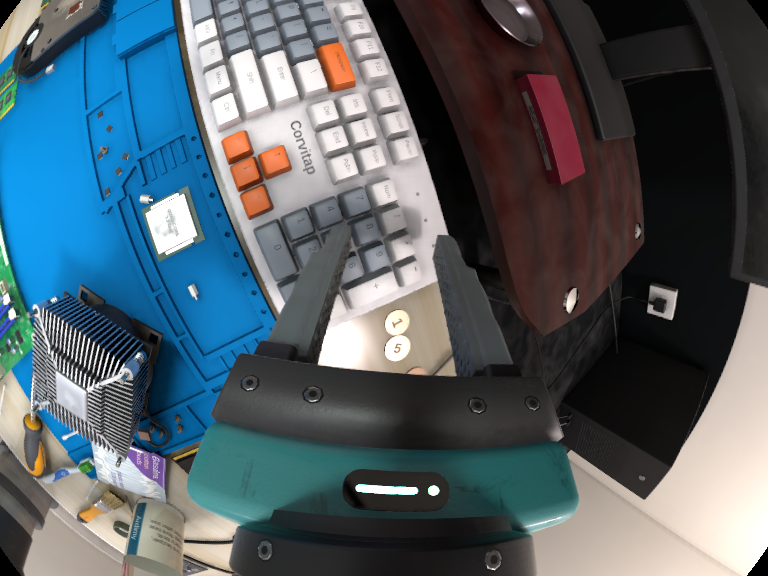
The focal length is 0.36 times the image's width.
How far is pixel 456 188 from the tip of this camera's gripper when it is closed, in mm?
199

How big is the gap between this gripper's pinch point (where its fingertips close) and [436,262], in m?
0.029

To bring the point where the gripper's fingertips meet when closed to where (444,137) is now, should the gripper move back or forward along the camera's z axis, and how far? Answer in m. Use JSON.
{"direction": "forward", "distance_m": 0.133}

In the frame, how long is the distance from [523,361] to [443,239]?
1.309 feet

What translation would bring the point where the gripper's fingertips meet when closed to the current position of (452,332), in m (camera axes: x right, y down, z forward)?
(0.022, 0.045, -0.058)

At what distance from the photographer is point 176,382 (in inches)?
6.30

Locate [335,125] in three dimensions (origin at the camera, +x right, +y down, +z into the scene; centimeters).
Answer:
(-3.0, -10.1, 15.1)

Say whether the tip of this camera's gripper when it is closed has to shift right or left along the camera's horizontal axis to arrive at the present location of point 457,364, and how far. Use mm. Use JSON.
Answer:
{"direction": "right", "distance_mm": 22}

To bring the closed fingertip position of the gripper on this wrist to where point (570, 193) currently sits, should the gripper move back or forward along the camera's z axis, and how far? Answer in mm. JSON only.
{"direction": "forward", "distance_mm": 27}

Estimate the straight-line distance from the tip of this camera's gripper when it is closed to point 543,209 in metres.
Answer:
0.120

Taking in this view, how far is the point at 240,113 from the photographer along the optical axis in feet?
0.423

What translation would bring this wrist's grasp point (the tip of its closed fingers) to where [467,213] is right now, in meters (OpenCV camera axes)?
(0.100, -0.066, 0.167)

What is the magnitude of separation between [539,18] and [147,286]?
39.8 centimetres

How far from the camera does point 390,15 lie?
232 mm

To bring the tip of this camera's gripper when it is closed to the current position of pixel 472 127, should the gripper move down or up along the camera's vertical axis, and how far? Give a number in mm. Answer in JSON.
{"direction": "up", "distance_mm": 69}

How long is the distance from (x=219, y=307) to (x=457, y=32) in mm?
244

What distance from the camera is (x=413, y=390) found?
0.060 metres

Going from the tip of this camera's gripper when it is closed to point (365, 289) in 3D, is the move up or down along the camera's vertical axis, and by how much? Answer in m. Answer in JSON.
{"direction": "down", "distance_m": 0.029}

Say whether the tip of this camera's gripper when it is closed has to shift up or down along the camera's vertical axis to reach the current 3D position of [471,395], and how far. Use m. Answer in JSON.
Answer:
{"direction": "down", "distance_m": 0.053}

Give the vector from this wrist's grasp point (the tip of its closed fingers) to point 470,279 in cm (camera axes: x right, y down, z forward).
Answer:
(3.4, 2.4, -4.4)
